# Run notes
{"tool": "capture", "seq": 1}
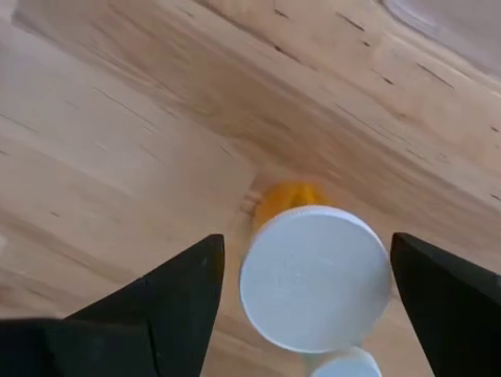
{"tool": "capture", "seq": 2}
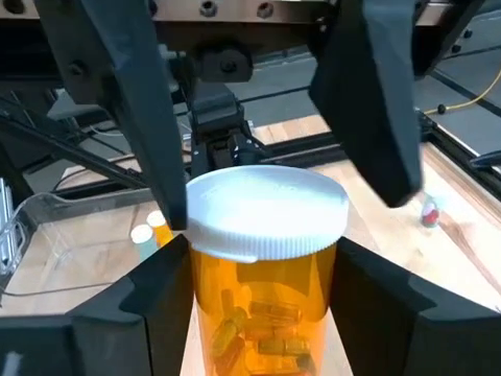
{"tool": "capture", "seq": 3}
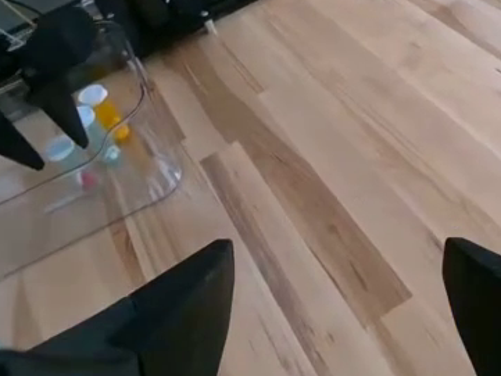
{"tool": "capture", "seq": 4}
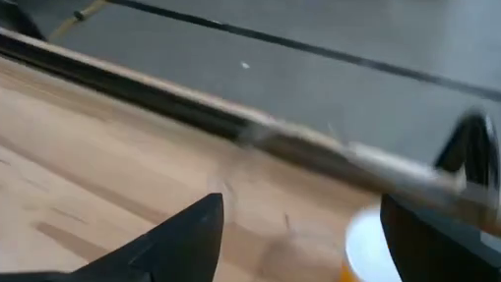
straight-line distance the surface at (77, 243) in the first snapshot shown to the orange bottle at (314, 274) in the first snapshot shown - 123 mm.
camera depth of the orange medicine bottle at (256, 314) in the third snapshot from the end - 83 mm.
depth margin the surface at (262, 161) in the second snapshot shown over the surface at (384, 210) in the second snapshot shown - 112 mm.
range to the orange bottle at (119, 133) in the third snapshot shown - 506 mm.
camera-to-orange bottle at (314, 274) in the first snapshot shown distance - 94 mm.
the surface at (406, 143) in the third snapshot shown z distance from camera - 400 mm.
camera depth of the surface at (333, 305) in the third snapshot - 332 mm.
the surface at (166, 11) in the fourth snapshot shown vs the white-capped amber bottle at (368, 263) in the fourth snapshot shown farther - The surface at (166, 11) in the fourth snapshot shown.
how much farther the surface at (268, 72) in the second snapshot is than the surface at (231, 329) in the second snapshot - 3291 mm.
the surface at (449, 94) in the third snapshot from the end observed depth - 2525 mm.
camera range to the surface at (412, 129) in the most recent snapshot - 1367 mm.
